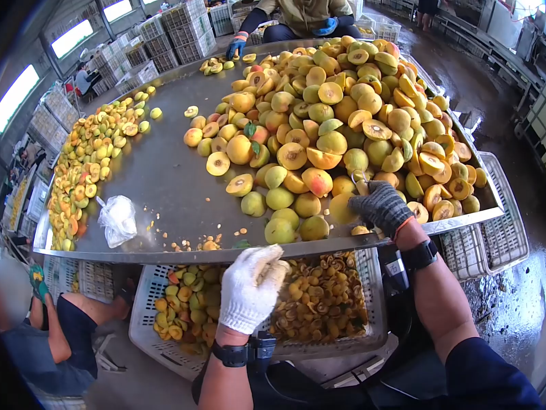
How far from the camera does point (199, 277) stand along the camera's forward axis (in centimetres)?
67.9

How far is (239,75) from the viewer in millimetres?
877

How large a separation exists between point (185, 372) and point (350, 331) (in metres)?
0.557

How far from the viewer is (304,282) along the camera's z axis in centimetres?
62.5

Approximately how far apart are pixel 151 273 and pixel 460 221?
3.081ft

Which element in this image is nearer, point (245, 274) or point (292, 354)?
point (245, 274)

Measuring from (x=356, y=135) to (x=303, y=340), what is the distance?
2.074 ft

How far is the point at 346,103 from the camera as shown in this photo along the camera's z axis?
424mm

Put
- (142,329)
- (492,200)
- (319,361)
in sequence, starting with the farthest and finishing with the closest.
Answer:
(319,361) → (142,329) → (492,200)

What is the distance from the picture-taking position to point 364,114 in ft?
1.286

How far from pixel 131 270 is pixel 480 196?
1415 mm

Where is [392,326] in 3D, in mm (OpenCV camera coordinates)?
(300, 317, 411)

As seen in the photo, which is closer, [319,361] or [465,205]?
[465,205]

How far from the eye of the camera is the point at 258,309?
26.0 centimetres

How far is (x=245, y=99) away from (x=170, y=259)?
1.603 ft

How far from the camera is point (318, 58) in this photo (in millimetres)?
492

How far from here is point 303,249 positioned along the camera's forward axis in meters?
0.390

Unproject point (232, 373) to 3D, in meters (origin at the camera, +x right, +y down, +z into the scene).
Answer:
(-0.068, 0.245, 0.231)

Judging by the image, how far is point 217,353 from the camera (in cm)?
24.2

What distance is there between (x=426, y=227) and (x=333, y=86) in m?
0.378

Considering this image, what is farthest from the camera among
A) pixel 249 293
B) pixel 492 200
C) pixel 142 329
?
pixel 142 329

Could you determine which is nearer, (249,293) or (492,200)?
(249,293)

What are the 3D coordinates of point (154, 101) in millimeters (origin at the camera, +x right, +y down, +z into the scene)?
(-649, -544, 890)
